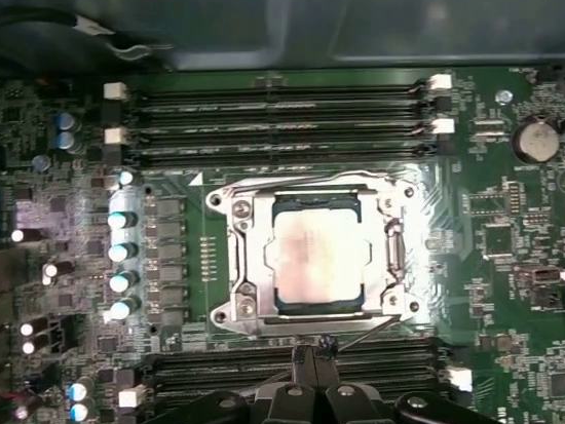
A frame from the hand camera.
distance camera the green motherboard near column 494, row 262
approximately 0.205 m
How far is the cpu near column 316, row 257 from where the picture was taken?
approximately 0.193 m
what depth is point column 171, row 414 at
approximately 0.098 m
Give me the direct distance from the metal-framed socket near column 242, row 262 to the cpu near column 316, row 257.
approximately 0.035 m
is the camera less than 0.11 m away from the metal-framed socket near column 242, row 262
no
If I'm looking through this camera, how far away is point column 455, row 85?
approximately 0.205 m
